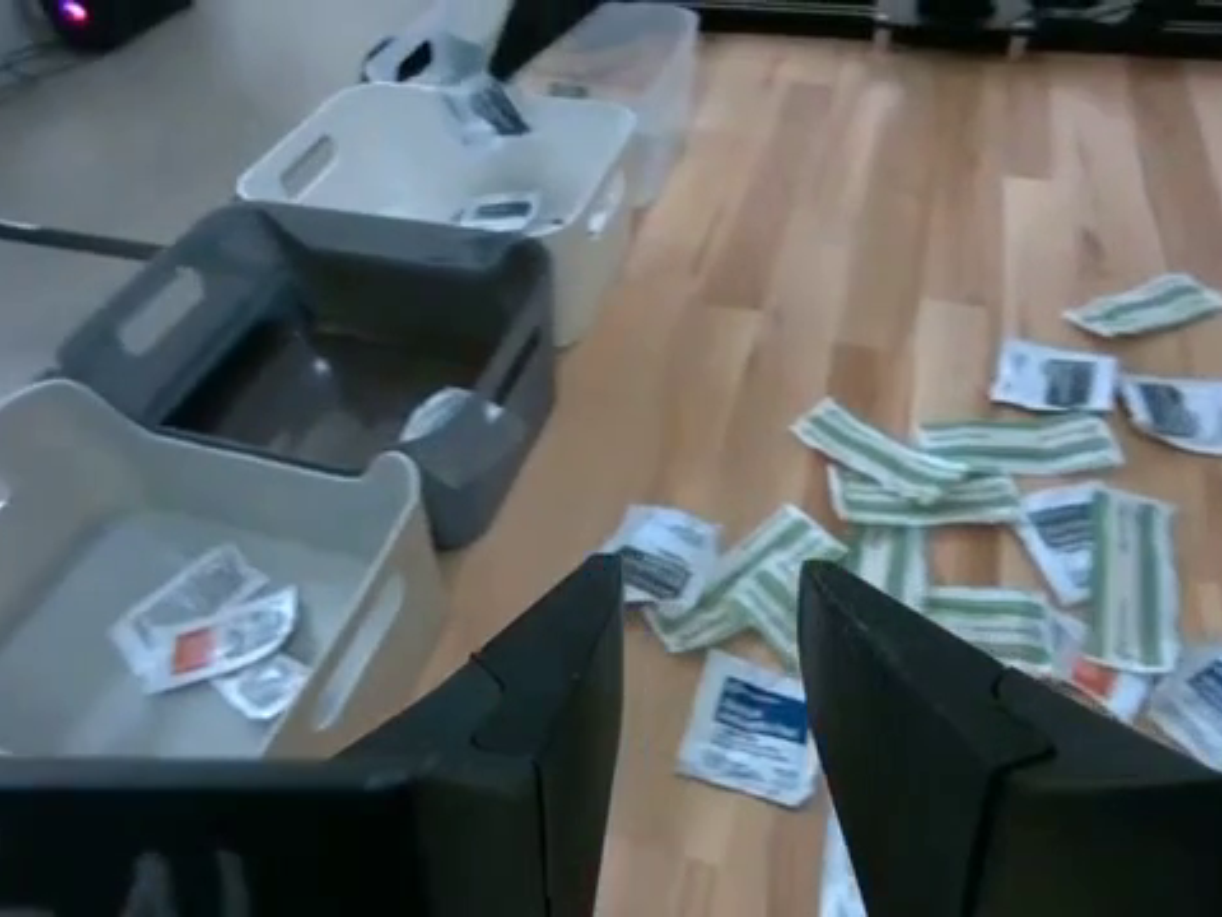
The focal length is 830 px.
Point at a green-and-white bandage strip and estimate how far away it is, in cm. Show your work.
Pixel: (1065, 444)
Edges: (928, 453), (1116, 441)
Size in the image = sqrt((1116 - 928)^2 + (453 - 441)^2) = 188 px
True size: about 8.8 cm
Distance = focal length * true size / size in the image = 830 * 8.8 / 188 = 38.9 cm
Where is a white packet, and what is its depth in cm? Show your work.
Pixel: (749, 747)
Edges: (740, 789), (775, 672)
Size in the image = sqrt((775 - 740)^2 + (789 - 672)^2) = 122 px
True size: about 4.6 cm
Distance = focal length * true size / size in the image = 830 * 4.6 / 122 = 31.3 cm
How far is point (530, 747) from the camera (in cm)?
6.0
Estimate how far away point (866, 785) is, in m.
0.08
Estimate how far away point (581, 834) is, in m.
0.07
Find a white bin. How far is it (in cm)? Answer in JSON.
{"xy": [70, 505], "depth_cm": 36.7}
